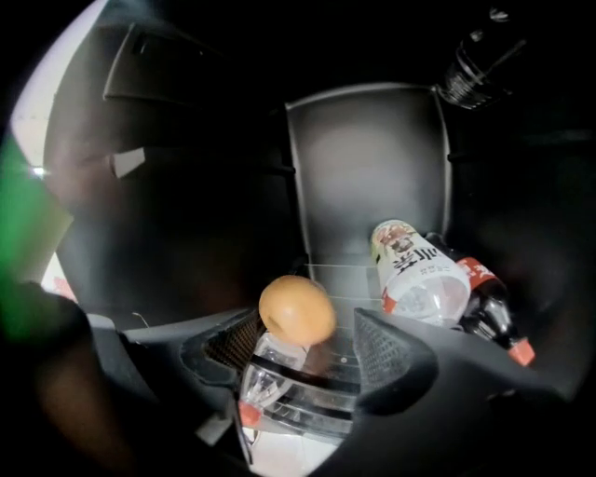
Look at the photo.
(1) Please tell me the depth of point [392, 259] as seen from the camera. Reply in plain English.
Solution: I'd estimate 13.3 cm.
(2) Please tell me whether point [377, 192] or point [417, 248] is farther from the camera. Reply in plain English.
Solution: I'd go with point [377, 192].
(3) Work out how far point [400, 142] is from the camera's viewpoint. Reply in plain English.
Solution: Depth: 18.6 cm.
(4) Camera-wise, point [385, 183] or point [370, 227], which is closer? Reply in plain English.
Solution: Point [385, 183] is closer to the camera.
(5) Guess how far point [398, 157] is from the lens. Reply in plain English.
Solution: 19.7 cm from the camera.
